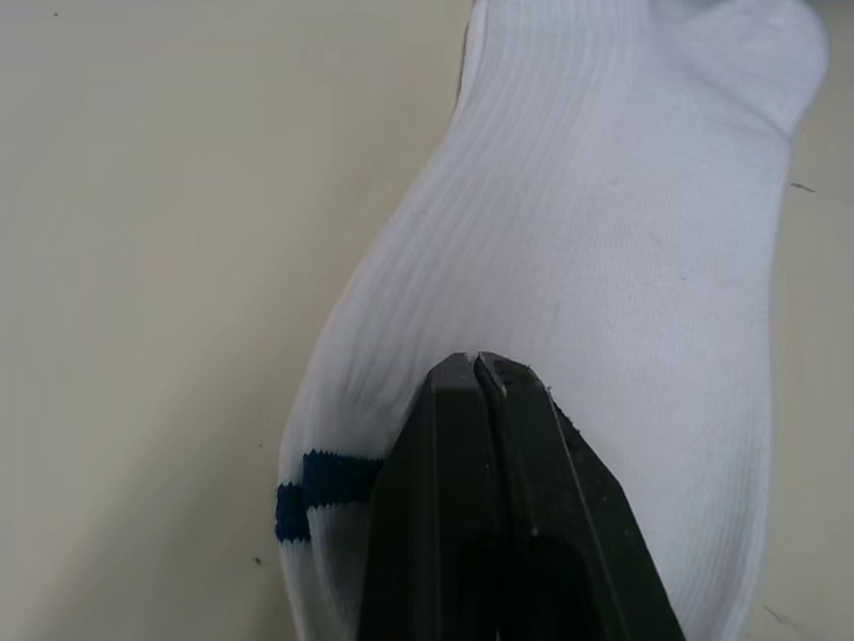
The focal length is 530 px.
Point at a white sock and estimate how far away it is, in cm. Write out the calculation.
Position in the image: (582, 234)
Opposite edges: (345, 292), (768, 347)
Span in pixels = √((768 − 345)² + (347 − 292)²) = 427 px
Actual span ≈ 8.7 cm
Distance = focal length × actual span / span in pixels = 530 × 8.7 / 427 = 10.8 cm
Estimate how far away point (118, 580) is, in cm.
9.0
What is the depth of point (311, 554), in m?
0.079
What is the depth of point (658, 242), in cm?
11.3
